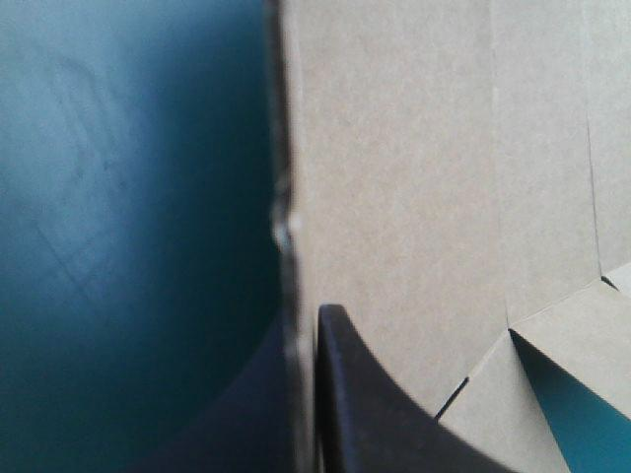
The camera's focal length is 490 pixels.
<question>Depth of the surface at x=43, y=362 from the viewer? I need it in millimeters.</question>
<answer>217</answer>
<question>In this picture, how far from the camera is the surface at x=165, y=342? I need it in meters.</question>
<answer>0.236</answer>
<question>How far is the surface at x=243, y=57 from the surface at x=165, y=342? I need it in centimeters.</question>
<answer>15.9</answer>
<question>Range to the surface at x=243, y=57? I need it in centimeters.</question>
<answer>27.7</answer>
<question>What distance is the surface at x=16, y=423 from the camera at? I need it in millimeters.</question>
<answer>209</answer>
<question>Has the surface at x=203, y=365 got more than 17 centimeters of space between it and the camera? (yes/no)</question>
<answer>Yes.</answer>
